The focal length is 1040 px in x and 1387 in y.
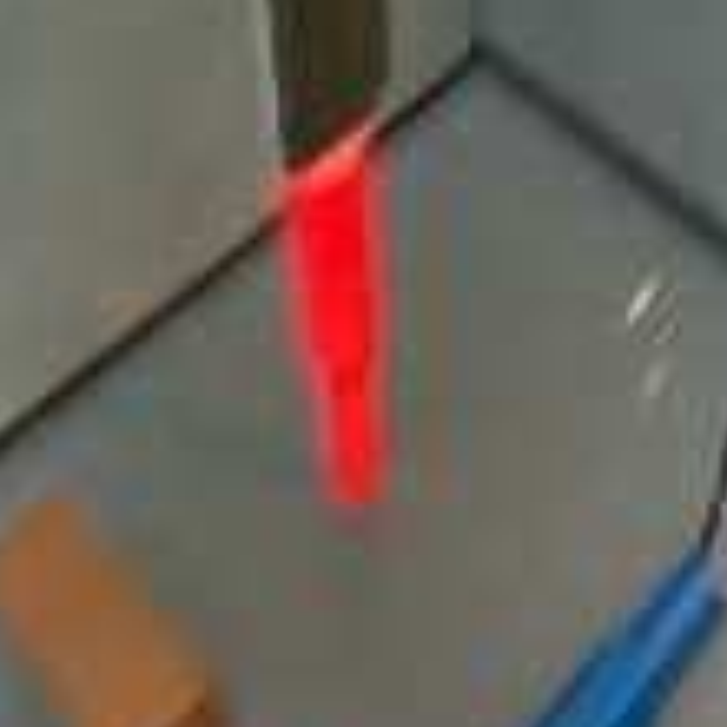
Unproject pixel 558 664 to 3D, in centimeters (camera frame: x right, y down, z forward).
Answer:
(5.7, 6.6, 29.4)

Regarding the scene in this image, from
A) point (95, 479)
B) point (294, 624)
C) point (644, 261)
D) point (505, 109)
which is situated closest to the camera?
point (294, 624)

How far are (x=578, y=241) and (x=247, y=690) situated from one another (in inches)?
7.06

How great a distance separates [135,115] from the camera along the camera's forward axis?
374 millimetres

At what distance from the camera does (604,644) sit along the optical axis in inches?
10.96

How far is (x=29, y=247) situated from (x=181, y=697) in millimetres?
145

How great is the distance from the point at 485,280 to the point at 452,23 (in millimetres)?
102

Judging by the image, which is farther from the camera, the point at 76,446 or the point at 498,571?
the point at 76,446

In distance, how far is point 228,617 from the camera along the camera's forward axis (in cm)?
31.2

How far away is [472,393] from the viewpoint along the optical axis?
35.3 cm

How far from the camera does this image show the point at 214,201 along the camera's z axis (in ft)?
1.269

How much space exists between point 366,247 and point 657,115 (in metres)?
0.173

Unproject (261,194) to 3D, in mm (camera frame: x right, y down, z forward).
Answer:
(-37, -46, 396)

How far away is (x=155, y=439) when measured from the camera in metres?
0.352

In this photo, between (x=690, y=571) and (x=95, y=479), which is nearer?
(x=690, y=571)

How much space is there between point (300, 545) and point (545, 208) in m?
0.145

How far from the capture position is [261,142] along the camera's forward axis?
1.300ft

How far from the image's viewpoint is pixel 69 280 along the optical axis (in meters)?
0.362

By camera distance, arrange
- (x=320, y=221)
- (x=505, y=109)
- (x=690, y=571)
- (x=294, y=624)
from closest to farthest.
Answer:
(x=320, y=221)
(x=690, y=571)
(x=294, y=624)
(x=505, y=109)

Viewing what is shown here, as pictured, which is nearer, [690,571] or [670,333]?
[690,571]

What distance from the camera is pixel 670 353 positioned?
0.355m

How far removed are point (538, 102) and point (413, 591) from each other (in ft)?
0.621

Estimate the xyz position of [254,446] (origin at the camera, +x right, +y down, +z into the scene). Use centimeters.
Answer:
(-3.5, 2.1, 34.8)
